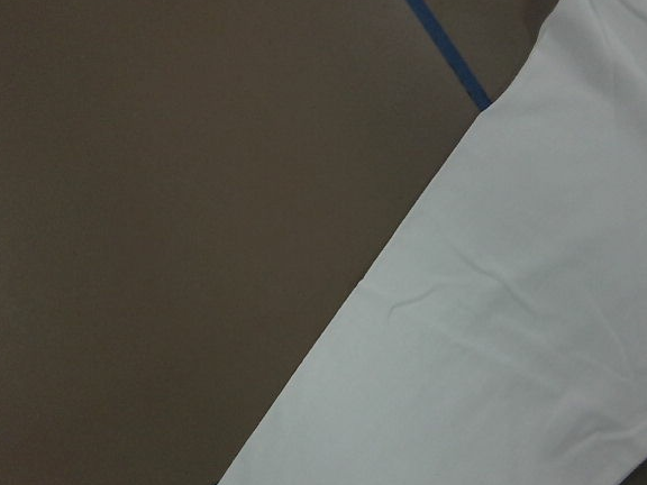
I'm wondering how far pixel x=602, y=436 is from pixel x=525, y=146. In centimetres, please. Answer in a sentence.
It's about 17.7 centimetres.
What's the z-distance of pixel x=294, y=354 from the camera? In centimetres, please. Answer in a sentence.
It's 31.2 centimetres away.
Tell me the distance from the viewpoint to pixel x=182, y=27. In centimetres, please. Tell me briefly.
Depth: 35.8 centimetres.
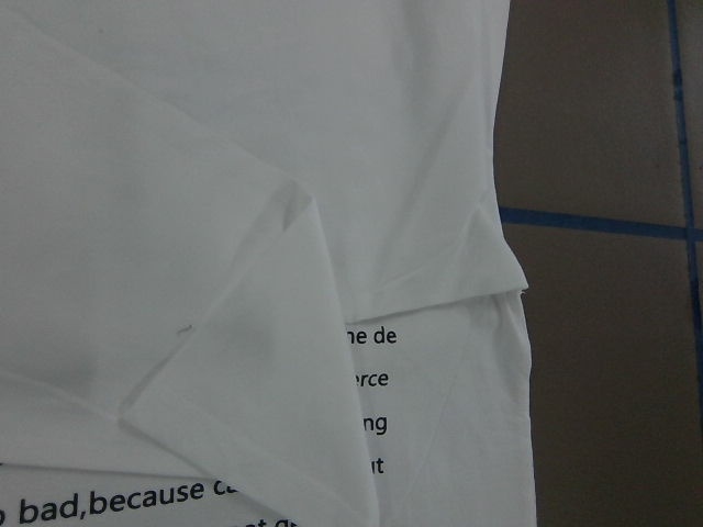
I'm wondering how far pixel x=40, y=78 is from pixel x=110, y=417. In centimetres, please. Answer in a sentence.
It's about 14.9 centimetres.
What's the z-distance of pixel x=14, y=401 from the camera? In centimetres, please. Answer in a sentence.
It's 20.1 centimetres away.
Tell me the distance from the viewpoint to pixel x=37, y=121. In centimetres, please. Tell me briefly.
Depth: 21.8 centimetres.
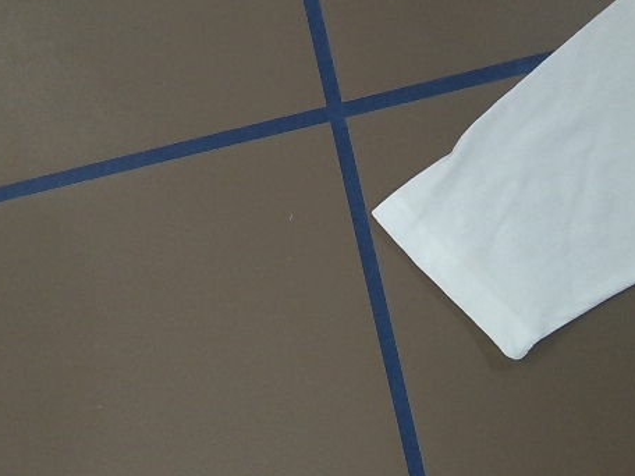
I'm wondering how far pixel x=425, y=327 is from pixel x=581, y=379. In centimetres, please. Answer in a sentence.
It's about 10.0 centimetres.
What's the z-distance of pixel x=286, y=466 from the camera? In centimetres, please. Answer in a sentence.
It's 40.6 centimetres away.
Tell me the distance from the viewpoint to pixel x=581, y=379. In centimetres, please. Tell me briefly.
Depth: 38.1 centimetres.
